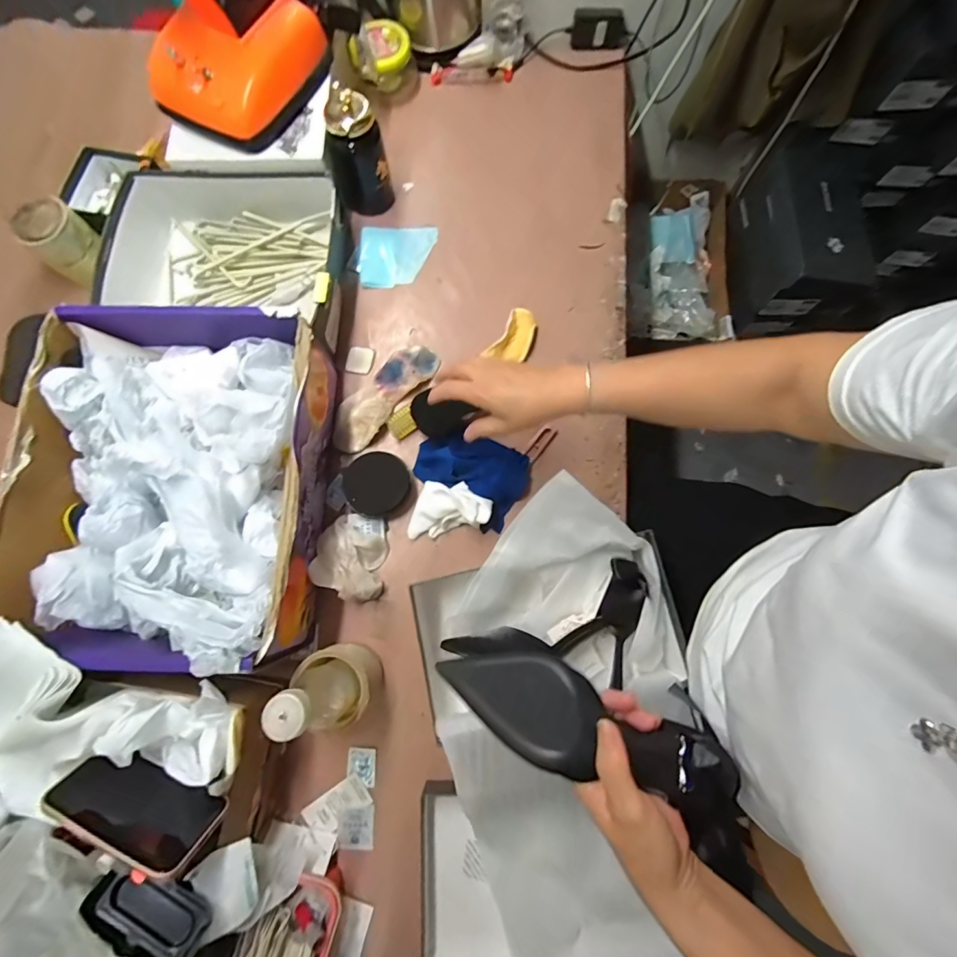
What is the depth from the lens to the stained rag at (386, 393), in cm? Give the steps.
Edge pixels: (429, 349), (335, 447)
True size across the line of sight ≈ 19.9 cm
Size in the image = √((429 − 335)² + (447 − 349)²) = 136 px
Focal length ≈ 430 px
Distance = focal length × true size / size in the image = 430 × 19.9 / 136 = 62.9 cm
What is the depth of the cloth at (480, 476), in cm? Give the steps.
Edge pixels: (425, 440), (517, 501)
True size across the line of sight ≈ 15.5 cm
Size in the image = √((517 − 425)² + (501 − 440)²) = 110 px
Distance = focal length × true size / size in the image = 430 × 15.5 / 110 = 60.6 cm
